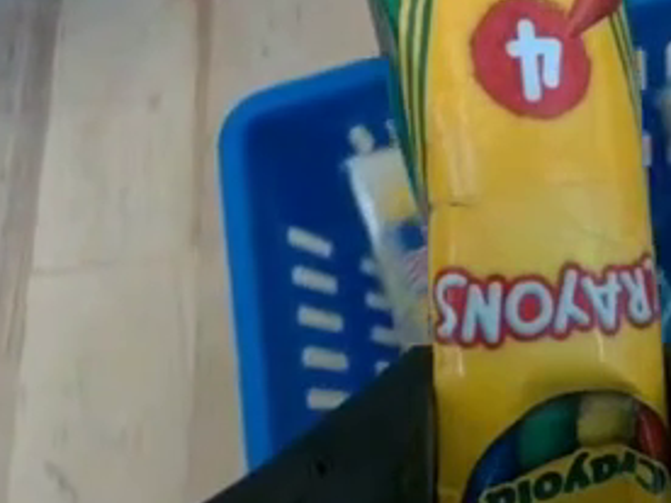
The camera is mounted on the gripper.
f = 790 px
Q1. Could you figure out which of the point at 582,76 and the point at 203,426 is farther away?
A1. The point at 203,426

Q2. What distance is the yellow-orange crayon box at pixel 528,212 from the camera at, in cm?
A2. ~9.0 centimeters

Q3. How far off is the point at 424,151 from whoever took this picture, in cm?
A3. ~9.4 centimeters

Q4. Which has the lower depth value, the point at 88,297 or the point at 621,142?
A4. The point at 621,142

